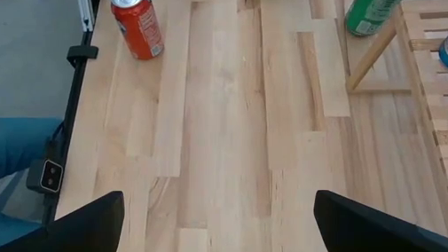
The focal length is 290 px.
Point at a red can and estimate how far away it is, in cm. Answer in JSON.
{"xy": [143, 42], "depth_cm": 49.3}
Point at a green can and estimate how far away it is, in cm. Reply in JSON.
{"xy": [373, 3], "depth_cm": 45.3}
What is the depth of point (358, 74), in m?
0.438
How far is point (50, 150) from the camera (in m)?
0.461
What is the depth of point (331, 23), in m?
0.532
